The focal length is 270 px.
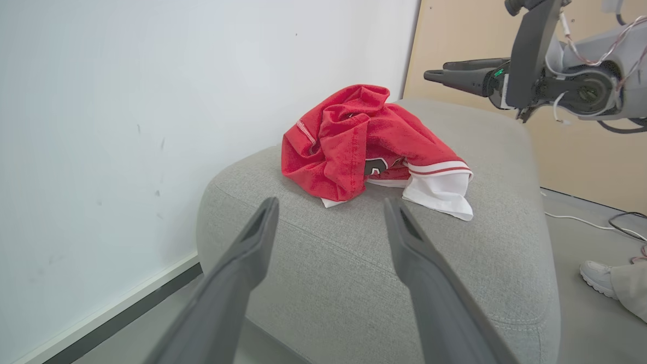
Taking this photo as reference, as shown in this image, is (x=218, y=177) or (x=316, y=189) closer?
(x=316, y=189)

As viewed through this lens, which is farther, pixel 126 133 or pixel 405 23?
pixel 405 23

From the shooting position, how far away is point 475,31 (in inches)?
48.46

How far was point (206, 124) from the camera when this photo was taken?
56.1cm

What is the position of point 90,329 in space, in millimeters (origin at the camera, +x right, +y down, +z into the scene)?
(-424, 268, 452)

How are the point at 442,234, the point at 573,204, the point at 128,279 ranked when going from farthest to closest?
the point at 573,204, the point at 128,279, the point at 442,234

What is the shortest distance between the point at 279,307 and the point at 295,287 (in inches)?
2.30

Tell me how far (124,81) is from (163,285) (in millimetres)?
414

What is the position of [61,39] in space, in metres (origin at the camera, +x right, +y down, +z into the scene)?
(-0.341, -0.187, 0.339)

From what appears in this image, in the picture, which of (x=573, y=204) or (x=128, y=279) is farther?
(x=573, y=204)

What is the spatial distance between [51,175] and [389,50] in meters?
1.243

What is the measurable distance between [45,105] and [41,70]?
44 mm

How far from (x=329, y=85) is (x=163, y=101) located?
54.6 cm

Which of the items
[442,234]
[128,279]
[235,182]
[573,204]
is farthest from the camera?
[573,204]

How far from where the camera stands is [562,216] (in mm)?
1091

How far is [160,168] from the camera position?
0.503 metres

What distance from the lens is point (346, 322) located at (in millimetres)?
323

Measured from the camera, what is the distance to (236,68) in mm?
582

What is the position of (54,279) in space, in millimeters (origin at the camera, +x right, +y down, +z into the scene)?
(-428, 153, 399)

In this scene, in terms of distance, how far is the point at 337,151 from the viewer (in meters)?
0.348

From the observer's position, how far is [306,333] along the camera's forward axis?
0.369 meters

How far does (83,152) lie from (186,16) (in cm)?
28.1

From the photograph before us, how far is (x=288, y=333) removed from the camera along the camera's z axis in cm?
39.4
